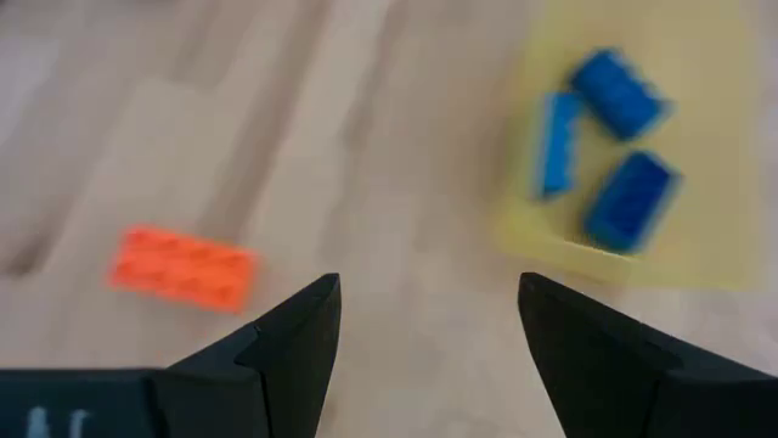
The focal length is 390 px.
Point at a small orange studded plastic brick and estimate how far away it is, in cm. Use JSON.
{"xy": [185, 268], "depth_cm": 19.5}
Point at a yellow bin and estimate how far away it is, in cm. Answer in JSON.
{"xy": [687, 40], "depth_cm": 31.5}
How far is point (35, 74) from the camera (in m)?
0.227
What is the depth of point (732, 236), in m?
0.276
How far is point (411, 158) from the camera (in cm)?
25.1
